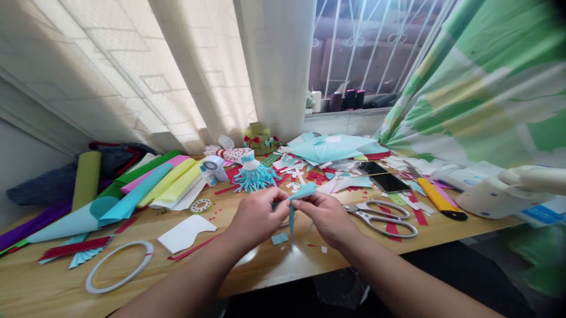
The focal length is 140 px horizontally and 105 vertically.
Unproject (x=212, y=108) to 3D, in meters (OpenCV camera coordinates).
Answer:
(-0.233, -0.232, 0.493)

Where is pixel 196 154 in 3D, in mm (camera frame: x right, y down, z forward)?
(-391, -17, 660)

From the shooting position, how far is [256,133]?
58.4 centimetres

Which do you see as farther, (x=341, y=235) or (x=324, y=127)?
(x=324, y=127)

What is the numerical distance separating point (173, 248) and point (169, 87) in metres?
0.595

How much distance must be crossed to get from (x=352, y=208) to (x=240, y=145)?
0.557 metres

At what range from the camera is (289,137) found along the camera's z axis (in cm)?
67.4

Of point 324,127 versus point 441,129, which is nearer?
point 441,129

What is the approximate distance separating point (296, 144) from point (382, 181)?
556 millimetres

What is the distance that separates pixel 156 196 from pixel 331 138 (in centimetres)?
70.4

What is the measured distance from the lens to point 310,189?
22.2 centimetres

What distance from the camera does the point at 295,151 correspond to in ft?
1.915

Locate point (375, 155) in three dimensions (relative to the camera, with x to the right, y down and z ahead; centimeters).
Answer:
(40.4, -1.1, 57.4)

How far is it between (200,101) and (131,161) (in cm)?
40.3

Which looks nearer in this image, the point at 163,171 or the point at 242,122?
the point at 163,171

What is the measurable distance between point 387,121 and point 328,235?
2.008 feet

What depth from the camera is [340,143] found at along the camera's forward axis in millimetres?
609

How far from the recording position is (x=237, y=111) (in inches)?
21.55

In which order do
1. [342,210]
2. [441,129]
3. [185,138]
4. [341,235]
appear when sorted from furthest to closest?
[185,138], [441,129], [342,210], [341,235]

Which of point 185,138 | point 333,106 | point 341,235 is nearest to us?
point 341,235

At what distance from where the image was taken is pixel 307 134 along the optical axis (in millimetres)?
693

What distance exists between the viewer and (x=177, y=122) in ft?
1.700

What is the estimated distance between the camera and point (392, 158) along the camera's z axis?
530 mm
